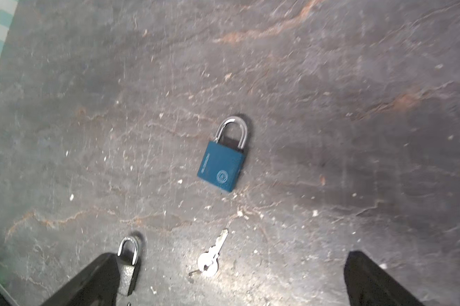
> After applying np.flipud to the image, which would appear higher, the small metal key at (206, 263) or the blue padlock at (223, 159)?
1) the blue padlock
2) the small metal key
2
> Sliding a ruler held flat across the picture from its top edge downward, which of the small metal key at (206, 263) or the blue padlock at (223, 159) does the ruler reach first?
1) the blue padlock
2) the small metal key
1
